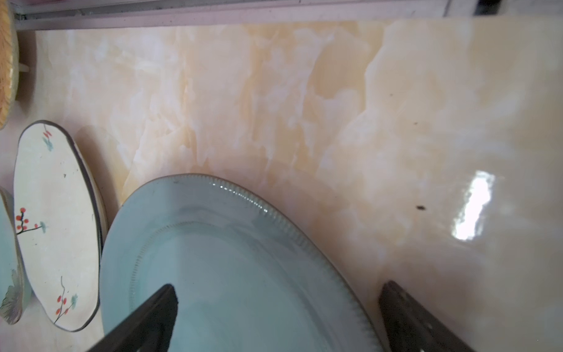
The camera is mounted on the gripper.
Operator: Any idea how far pixel (240,118) is from pixel (452,222)?
1. 634 mm 2. 356 mm 3. 112 mm 4. 200 mm
Robot: 3. 112 mm
Operator: Between pixel (407,291) and pixel (240,118), which is at greater depth?
1. pixel (407,291) 2. pixel (240,118)
Robot: 2. pixel (240,118)
Operator: Estimate the camera's range to pixel (452,222).
1. 42 mm 2. 85 mm 3. 20 mm 4. 173 mm
Robot: 2. 85 mm
Operator: How far into the scene is pixel (229,349), counting from the camera?
1. 130 mm 2. 194 mm 3. 87 mm 4. 58 mm
Robot: 1. 130 mm
Operator: Taking 42 mm as the threshold, is pixel (510,324) beyond it from the camera?
1. Yes 2. No
Robot: 1. Yes
Operator: Could you estimate how far pixel (109,171) is from the camera?
1. 66 mm 2. 186 mm 3. 111 mm
Robot: 2. 186 mm
Operator: What is the distance between pixel (510,324) and pixel (117,70), measured point to point?
1. 277 mm 2. 109 mm 3. 442 mm 4. 174 mm
Robot: 1. 277 mm
